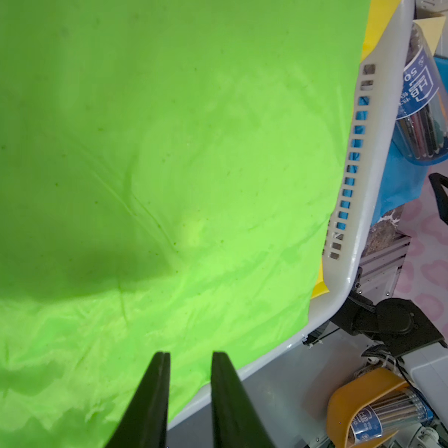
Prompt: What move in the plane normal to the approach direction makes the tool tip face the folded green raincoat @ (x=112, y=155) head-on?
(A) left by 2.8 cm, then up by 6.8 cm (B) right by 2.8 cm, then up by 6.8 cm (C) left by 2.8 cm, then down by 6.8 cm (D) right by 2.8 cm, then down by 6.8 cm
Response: A

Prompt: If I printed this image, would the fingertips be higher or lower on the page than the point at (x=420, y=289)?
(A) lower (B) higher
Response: A

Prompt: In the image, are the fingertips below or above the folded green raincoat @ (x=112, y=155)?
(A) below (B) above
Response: A

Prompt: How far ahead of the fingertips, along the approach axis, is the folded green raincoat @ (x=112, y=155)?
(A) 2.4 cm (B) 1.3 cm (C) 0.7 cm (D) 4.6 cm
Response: A

